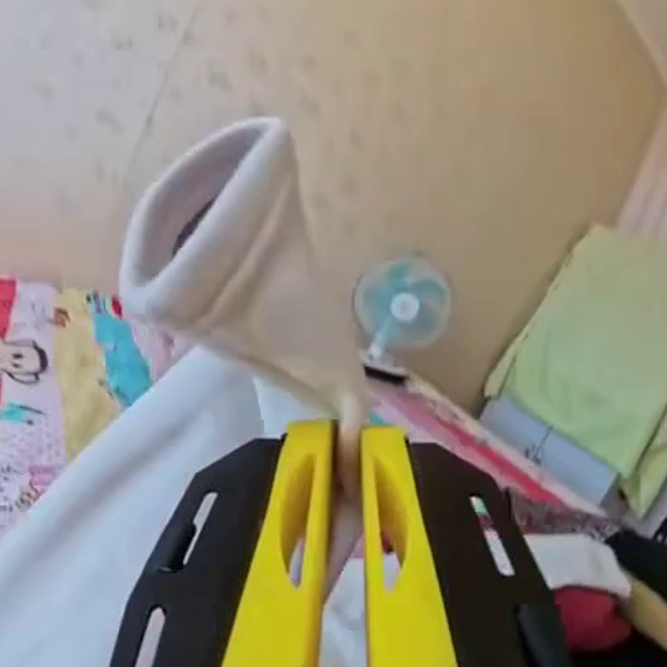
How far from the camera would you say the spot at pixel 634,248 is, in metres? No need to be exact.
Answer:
2.11 metres.
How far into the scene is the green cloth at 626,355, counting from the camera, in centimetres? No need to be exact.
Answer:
191 centimetres.
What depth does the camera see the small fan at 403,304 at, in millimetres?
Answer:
1585 millimetres.
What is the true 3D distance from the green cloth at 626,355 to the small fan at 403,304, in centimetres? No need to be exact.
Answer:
117 centimetres.
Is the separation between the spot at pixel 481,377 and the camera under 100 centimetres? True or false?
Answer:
False.
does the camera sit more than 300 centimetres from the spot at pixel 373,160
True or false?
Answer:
False.
